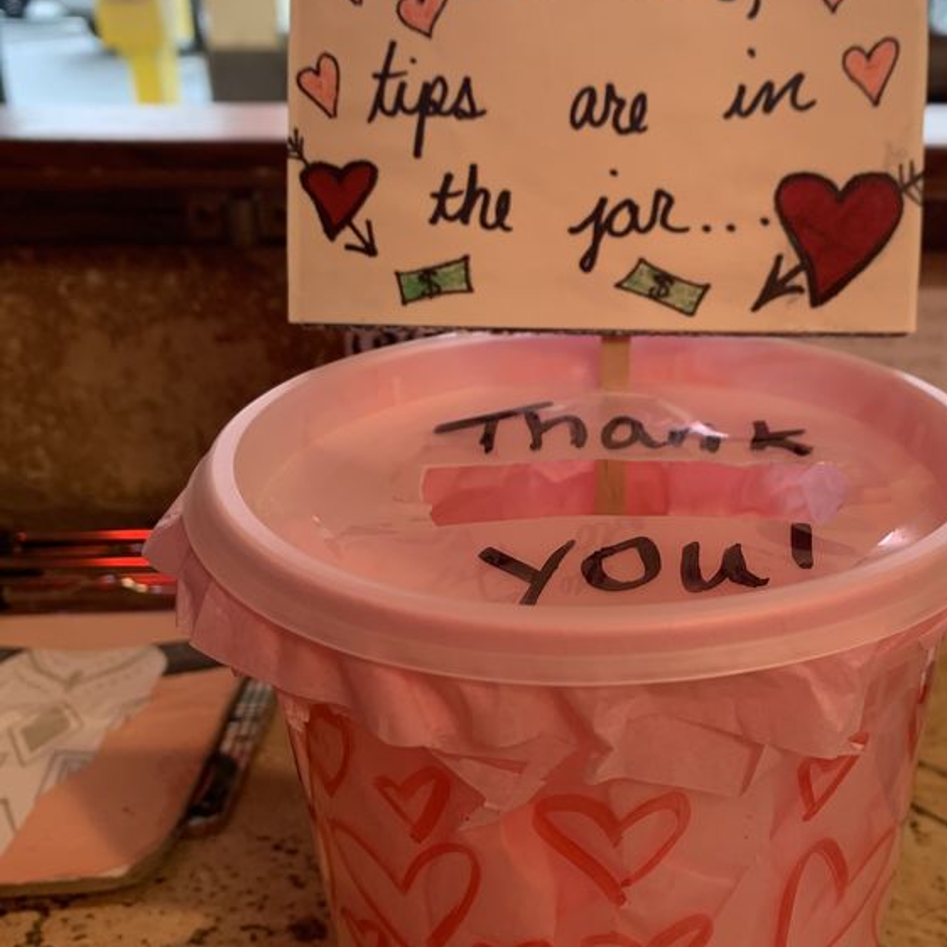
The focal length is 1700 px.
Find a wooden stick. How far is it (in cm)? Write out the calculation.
Location: (611, 384)
Edge pixels: (610, 515), (615, 333)
Span in the image = sqrt((615 - 610)**2 + (515 - 333)**2) = 182 px
Actual span ~ 2.9 cm
Depth = focal length * actual span / span in the image = 1700 * 2.9 / 182 = 27.1 cm
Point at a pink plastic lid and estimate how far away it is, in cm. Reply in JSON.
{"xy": [527, 537], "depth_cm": 24.7}
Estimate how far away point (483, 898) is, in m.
0.22
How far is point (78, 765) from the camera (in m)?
0.35
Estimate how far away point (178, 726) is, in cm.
36.5
